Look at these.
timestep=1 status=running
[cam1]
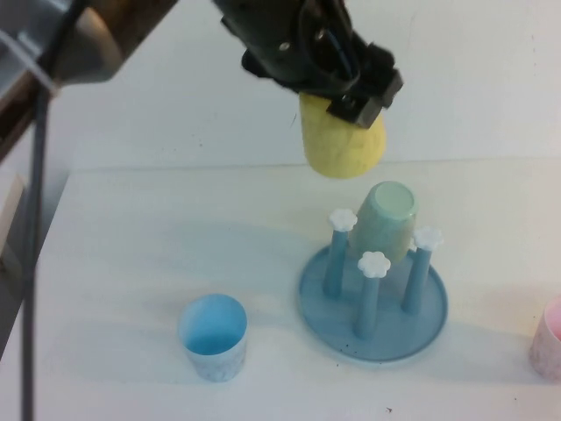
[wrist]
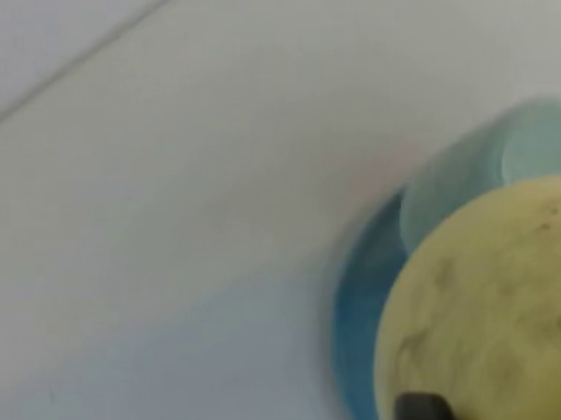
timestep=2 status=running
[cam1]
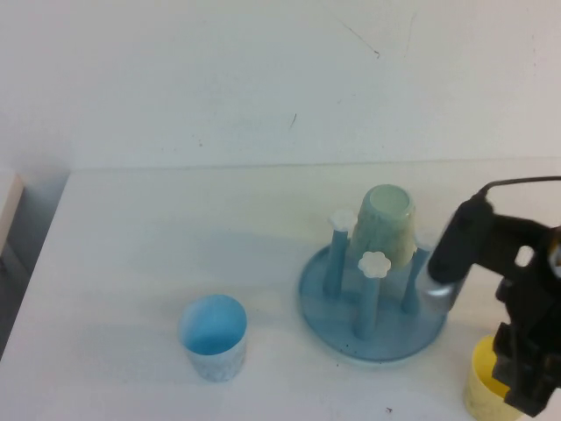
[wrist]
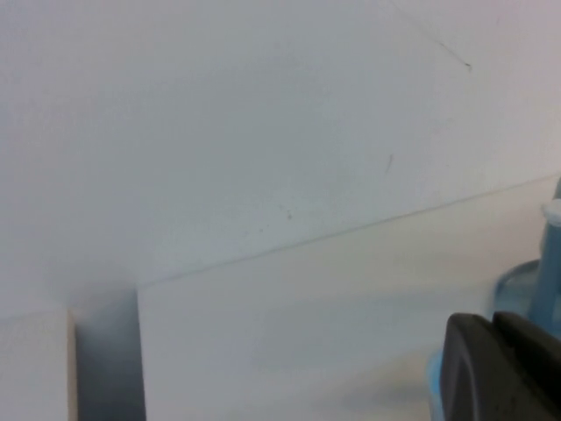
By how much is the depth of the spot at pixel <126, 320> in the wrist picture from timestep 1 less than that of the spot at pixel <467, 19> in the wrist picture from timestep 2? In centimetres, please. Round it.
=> 14cm.
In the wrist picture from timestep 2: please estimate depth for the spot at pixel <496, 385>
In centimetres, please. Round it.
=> About 8cm.
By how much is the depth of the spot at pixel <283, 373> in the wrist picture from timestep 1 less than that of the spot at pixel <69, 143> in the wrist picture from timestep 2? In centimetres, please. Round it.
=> 11cm.
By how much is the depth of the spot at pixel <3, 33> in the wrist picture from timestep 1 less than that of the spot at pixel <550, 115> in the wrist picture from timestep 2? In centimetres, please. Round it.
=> 25cm.
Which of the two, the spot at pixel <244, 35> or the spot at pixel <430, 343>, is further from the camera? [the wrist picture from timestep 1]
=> The spot at pixel <244, 35>.
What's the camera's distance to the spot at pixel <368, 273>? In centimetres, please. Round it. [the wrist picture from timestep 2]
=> About 64cm.
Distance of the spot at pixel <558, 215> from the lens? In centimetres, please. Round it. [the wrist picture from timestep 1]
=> About 15cm.
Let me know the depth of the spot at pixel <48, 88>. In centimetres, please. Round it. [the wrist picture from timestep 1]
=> About 48cm.
